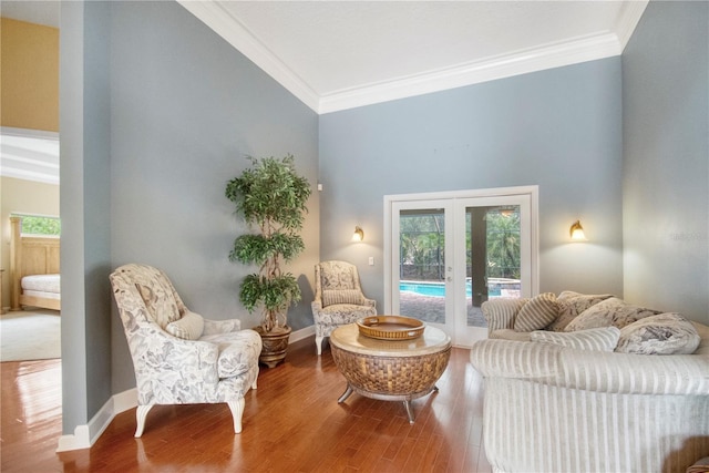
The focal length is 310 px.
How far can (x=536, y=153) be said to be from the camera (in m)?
3.77

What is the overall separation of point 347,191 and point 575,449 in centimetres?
398

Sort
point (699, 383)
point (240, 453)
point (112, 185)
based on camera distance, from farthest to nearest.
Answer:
point (112, 185) → point (240, 453) → point (699, 383)

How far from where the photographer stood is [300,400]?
263 cm

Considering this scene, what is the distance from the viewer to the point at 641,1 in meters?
2.72

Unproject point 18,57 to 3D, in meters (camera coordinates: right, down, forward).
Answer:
(-3.37, -1.80, 3.08)

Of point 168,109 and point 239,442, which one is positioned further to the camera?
point 168,109

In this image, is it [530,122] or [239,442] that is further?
[530,122]

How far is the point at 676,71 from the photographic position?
2.19 m

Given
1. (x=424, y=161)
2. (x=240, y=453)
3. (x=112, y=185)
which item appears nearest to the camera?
(x=240, y=453)

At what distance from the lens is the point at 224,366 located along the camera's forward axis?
6.91 feet

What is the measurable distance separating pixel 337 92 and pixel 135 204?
337cm

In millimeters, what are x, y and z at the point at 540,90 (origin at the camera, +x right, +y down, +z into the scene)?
(2274, -1792, 3764)

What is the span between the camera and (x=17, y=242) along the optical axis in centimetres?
608

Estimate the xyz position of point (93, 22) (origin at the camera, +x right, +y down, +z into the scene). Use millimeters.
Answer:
(-1795, -1471, 2113)

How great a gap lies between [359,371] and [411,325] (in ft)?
2.35

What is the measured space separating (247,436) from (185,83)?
3.03 m

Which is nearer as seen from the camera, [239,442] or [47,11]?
[239,442]

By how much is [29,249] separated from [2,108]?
193 inches

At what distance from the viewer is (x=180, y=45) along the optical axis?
9.27 ft

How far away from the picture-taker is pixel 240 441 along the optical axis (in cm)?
205

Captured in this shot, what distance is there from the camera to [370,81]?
4453 millimetres

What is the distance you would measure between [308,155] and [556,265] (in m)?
3.67
